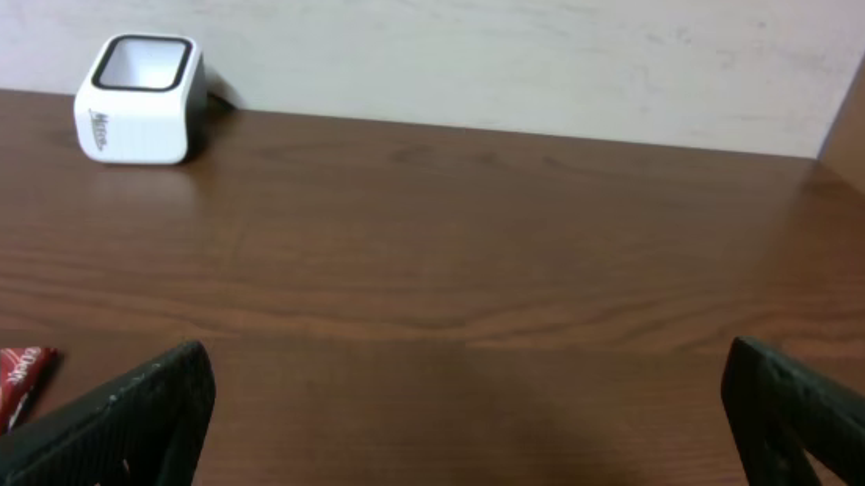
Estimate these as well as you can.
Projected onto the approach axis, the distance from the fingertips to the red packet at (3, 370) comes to 112 mm.
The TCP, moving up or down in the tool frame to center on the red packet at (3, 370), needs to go 102 mm down.
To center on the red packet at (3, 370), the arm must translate left.
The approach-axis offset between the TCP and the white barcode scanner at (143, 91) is 352 mm.
